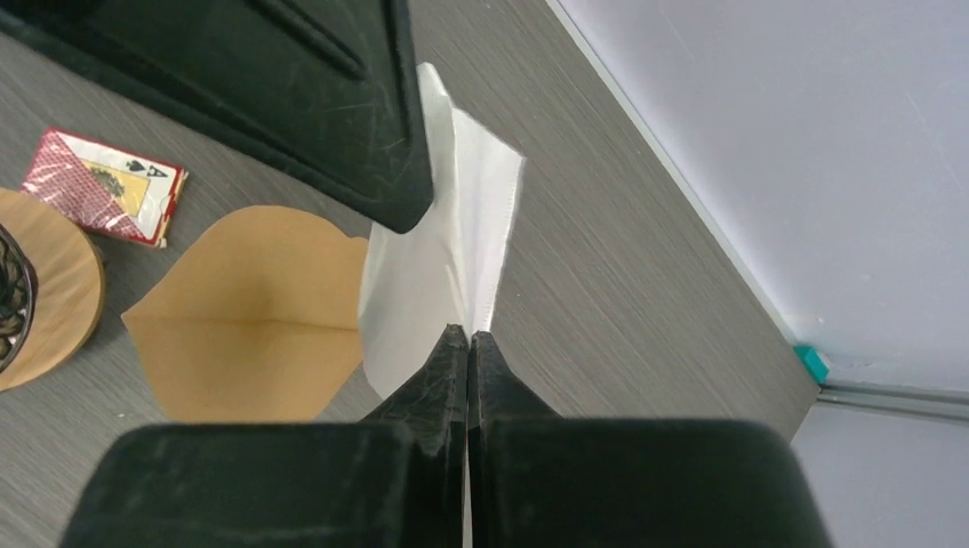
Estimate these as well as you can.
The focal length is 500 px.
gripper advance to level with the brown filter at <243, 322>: 0.078 meters
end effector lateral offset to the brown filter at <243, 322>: left: 0.129 meters
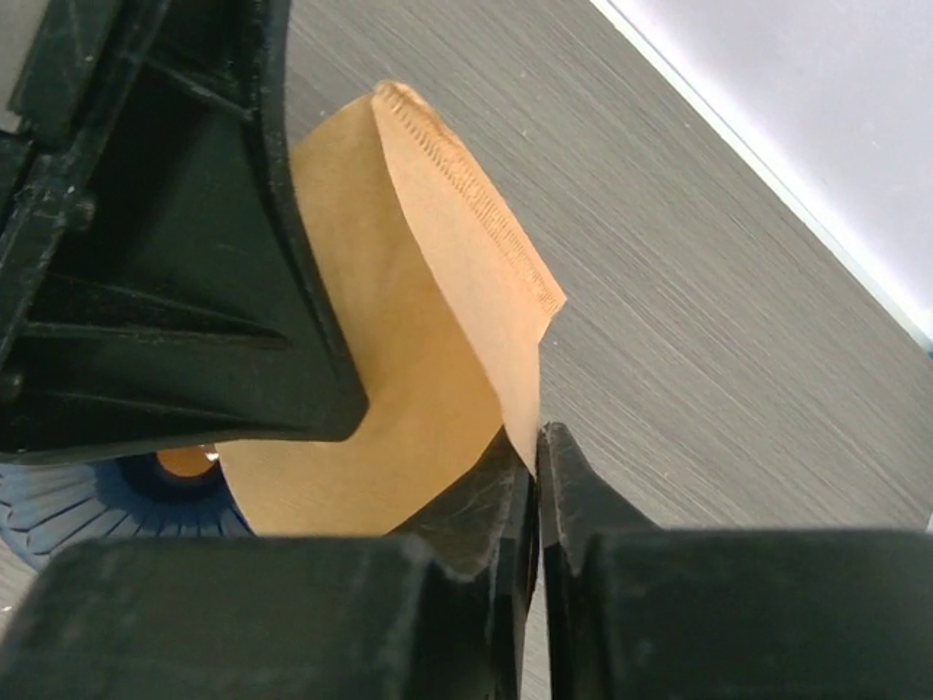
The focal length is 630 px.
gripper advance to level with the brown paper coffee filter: 0.017 meters
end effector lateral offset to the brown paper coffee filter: left: 0.019 meters
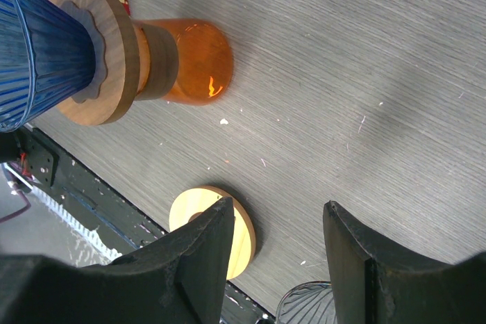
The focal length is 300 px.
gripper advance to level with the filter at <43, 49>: 0.066 meters
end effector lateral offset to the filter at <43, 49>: left: 0.122 meters
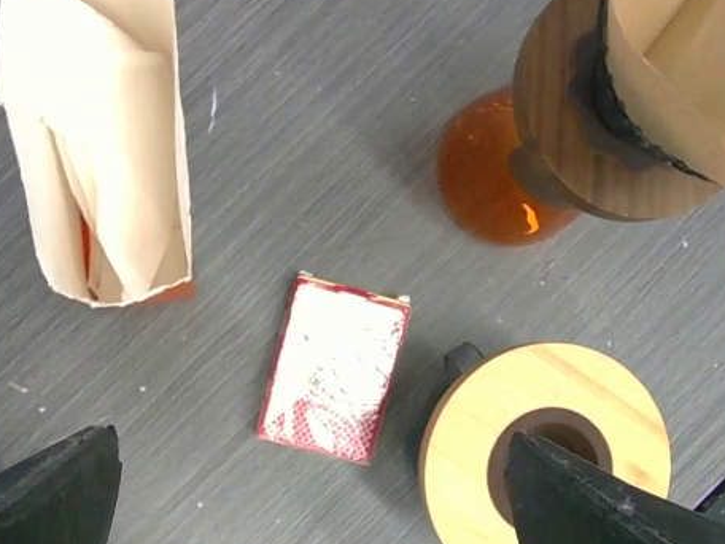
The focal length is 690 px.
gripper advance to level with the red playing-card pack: 0.172 meters
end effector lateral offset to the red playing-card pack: right: 0.015 meters
